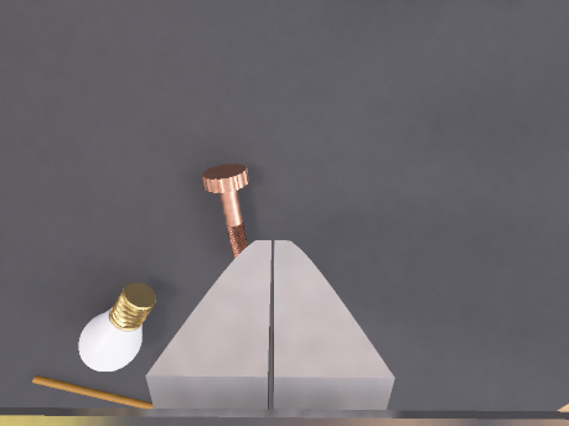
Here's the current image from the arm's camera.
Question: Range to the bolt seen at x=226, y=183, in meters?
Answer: About 0.132 m from the camera.

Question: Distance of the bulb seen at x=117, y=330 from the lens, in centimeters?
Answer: Roughly 15.7 cm.

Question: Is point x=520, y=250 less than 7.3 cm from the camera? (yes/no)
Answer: No

